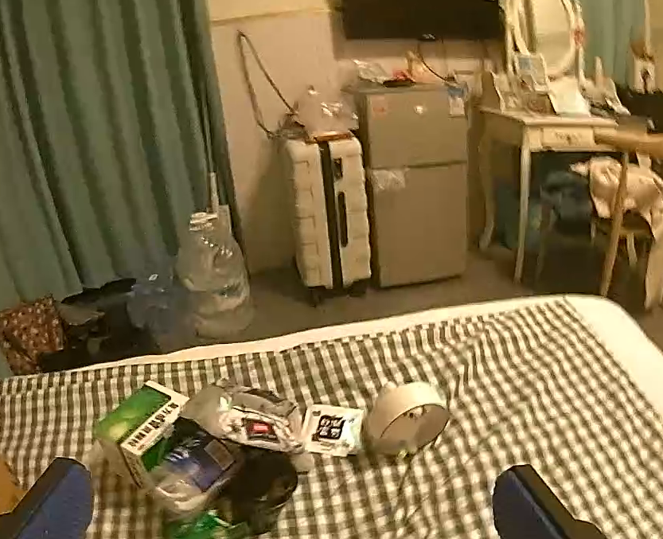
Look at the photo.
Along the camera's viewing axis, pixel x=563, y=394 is 52.3 centimeters out.
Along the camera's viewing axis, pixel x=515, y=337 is 61.7 centimeters out.
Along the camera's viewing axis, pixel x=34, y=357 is 153.9 centimeters out.
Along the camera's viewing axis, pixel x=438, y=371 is 57.4 centimeters out.
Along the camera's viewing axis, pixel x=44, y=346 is 160.0 centimeters out.
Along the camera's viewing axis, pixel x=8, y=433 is 51.7 centimeters out.
